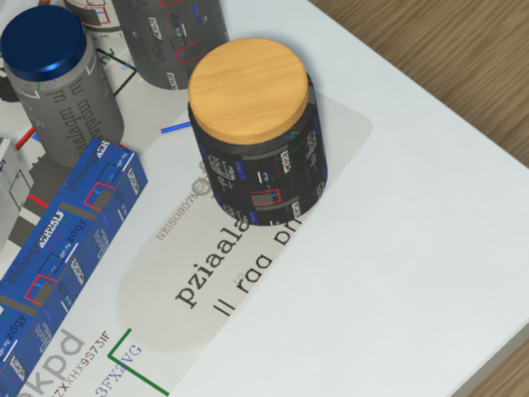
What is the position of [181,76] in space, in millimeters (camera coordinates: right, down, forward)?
(-65, -96, 1016)

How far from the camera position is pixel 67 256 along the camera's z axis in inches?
36.22

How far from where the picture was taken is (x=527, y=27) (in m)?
2.10

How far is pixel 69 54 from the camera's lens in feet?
2.98

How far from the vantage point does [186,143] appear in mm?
1010

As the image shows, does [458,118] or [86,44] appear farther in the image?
[458,118]

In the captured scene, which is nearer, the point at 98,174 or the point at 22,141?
the point at 98,174

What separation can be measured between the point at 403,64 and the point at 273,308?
1221 millimetres

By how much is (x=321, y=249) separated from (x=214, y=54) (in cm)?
16.4

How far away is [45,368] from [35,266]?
0.240 feet

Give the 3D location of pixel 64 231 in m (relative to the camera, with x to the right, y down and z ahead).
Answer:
(-0.144, 0.024, 0.931)

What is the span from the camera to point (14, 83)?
926 millimetres

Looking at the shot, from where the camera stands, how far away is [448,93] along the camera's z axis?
6.722ft

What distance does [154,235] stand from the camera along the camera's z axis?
3.182 feet

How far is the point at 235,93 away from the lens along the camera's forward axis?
87.5 cm

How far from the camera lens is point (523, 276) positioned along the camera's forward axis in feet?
2.99

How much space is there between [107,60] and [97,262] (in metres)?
0.19

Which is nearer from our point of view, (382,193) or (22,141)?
(382,193)

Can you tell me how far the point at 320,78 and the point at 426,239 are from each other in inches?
6.67

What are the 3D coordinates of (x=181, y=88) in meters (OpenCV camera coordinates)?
(-0.066, -0.087, 1.029)

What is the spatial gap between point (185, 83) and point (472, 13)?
1.19 m
